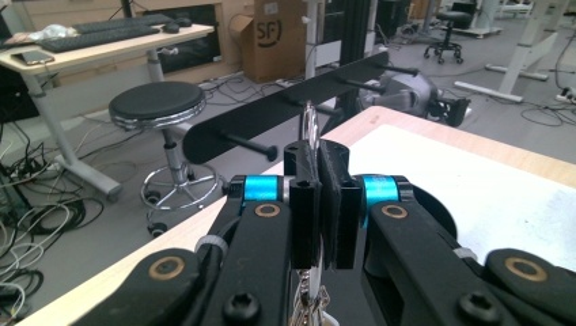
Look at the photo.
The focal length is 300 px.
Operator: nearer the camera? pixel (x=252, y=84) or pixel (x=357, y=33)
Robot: Pixel (x=357, y=33) sits closer.
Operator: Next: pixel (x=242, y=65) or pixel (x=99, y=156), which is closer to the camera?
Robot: Pixel (x=99, y=156), it seems.
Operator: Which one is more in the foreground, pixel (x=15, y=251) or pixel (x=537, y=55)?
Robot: Pixel (x=15, y=251).
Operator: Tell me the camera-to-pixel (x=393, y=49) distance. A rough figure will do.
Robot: 3.5 metres or so.
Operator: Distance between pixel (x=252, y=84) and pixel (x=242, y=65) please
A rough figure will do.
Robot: Approximately 0.4 metres.
